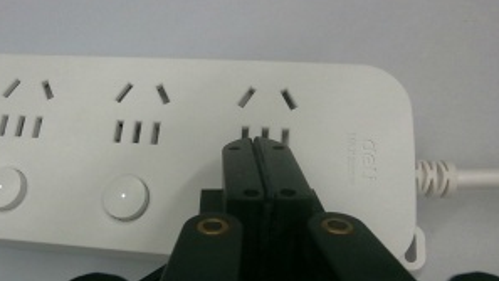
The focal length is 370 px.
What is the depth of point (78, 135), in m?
0.12
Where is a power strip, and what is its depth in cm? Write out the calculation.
Pixel: (52, 150)
Edges: (142, 253), (152, 59)
Size in the image = sqrt((152 - 142)^2 + (253 - 59)^2) = 194 px
Physical size: about 6.8 cm
Distance from the camera = focal length * physical size / size in the image = 370 * 6.8 / 194 = 13.0 cm
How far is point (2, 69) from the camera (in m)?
0.14
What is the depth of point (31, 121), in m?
0.13
